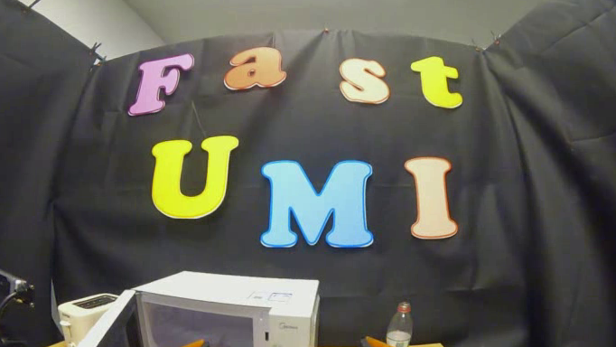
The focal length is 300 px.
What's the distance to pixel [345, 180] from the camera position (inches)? ~35.1 in.
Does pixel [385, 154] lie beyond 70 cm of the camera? Yep.
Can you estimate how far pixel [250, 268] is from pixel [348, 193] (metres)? ~0.400 m.
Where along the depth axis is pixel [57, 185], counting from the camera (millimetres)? ~897 mm.
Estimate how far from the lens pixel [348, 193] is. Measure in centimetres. ~88.0 cm.
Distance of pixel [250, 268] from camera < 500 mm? Nope.
